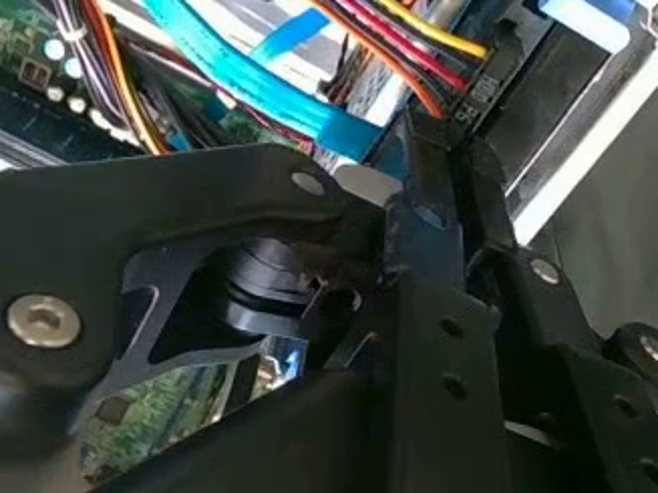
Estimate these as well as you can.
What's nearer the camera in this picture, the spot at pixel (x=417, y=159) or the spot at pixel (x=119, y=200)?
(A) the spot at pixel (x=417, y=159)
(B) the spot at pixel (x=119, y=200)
(B) the spot at pixel (x=119, y=200)
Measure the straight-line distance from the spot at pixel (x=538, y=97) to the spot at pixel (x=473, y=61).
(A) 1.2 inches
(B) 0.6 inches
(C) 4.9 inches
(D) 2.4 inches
(B) 0.6 inches
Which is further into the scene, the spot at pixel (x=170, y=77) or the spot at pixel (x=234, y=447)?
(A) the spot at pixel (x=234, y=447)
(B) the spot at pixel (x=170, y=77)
(B) the spot at pixel (x=170, y=77)
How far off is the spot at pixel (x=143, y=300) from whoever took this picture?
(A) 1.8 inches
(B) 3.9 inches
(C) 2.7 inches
(B) 3.9 inches
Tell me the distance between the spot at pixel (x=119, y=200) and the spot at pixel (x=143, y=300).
0.5 inches.
